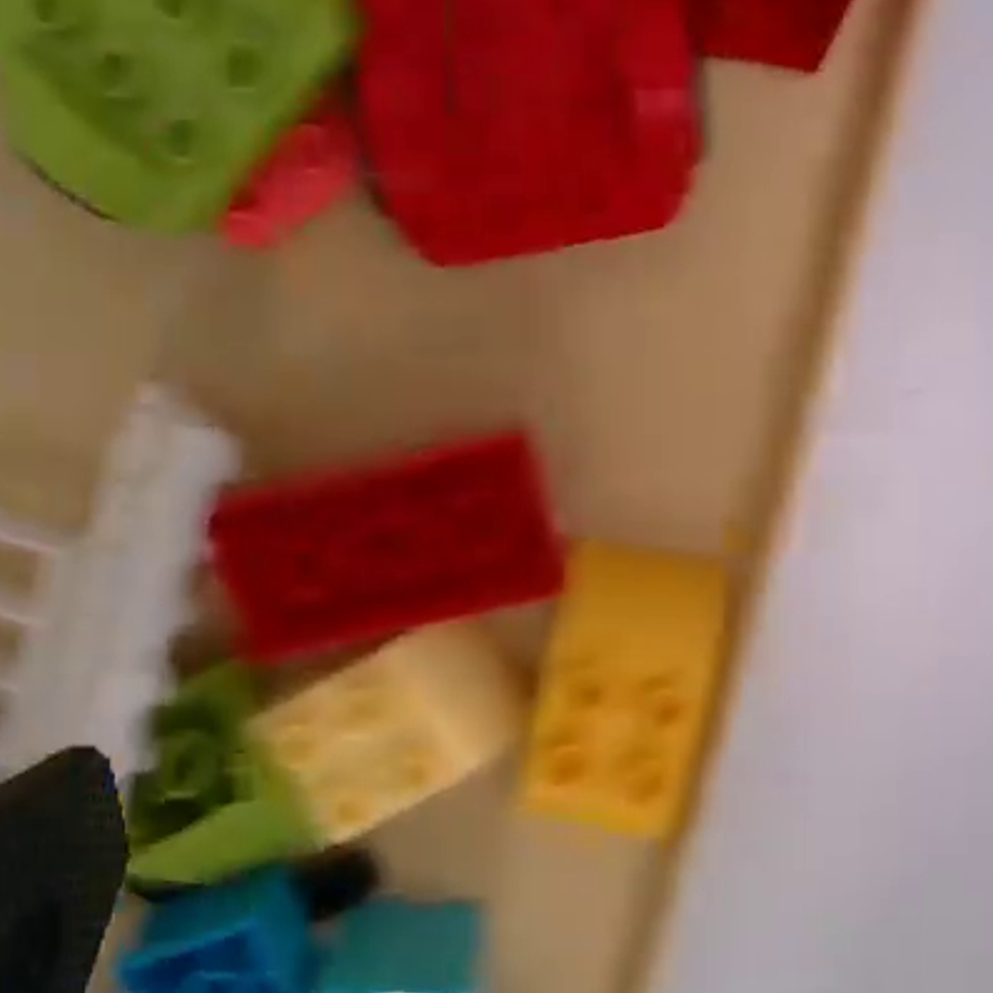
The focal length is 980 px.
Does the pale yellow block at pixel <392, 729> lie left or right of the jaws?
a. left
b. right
a. left

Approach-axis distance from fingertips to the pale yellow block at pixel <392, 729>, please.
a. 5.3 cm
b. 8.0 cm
b. 8.0 cm

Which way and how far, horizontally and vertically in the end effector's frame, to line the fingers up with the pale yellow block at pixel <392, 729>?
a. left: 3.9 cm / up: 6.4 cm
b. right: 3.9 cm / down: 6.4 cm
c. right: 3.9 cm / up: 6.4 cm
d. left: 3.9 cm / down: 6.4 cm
d. left: 3.9 cm / down: 6.4 cm

